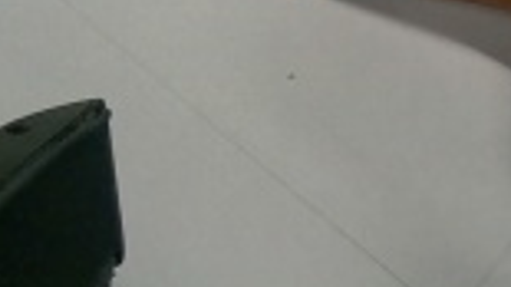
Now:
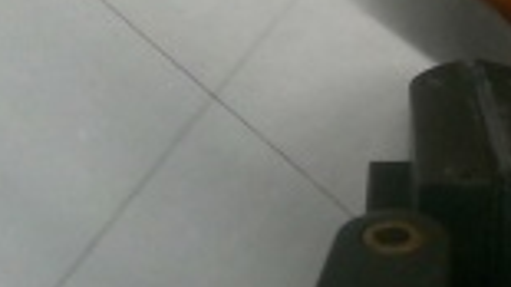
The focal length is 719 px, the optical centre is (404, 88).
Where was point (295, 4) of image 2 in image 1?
[507, 255]
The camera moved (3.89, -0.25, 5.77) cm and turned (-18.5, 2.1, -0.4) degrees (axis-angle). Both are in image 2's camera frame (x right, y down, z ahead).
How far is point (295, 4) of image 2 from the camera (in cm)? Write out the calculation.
Match in image 1: (507, 255)
Lens distortion: small
With the camera's turn undone = (507, 255) rotated by (18.5, -2.1, 0.4) degrees = (478, 20)
Disparity in x = 478 - 295 = 183 px
Pixels from centre = 478 - 404 = 74 px
Depth = (focal length * move right - pixels from centre * move ahead) / disparity = (719 * 3.89 - 74 * 5.77) / 183 = (2796.91 - 426.98) / 183 = 2369.93 / 183 = 13.0 cm
